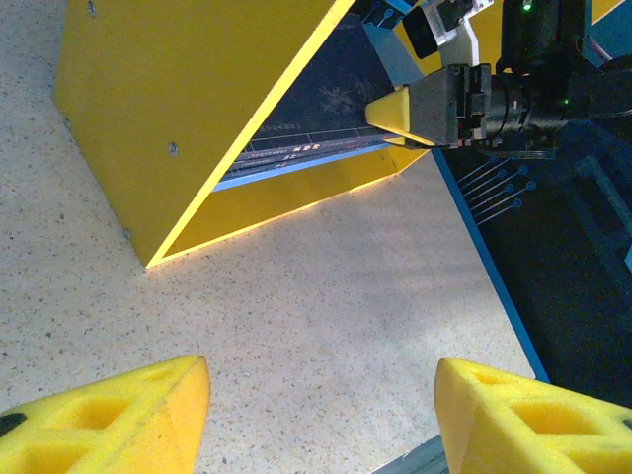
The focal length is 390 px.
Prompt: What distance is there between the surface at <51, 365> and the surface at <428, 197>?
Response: 65.2 cm

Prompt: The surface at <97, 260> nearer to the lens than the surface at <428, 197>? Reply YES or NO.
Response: YES

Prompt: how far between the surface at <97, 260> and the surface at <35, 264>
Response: 4.5 cm

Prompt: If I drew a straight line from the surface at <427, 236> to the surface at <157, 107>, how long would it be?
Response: 53.0 cm

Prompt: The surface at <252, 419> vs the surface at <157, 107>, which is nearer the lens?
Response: the surface at <157, 107>

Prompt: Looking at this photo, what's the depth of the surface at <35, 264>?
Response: 30.9 cm

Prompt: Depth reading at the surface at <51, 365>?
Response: 28.6 cm

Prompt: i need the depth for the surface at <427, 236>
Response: 68.8 cm

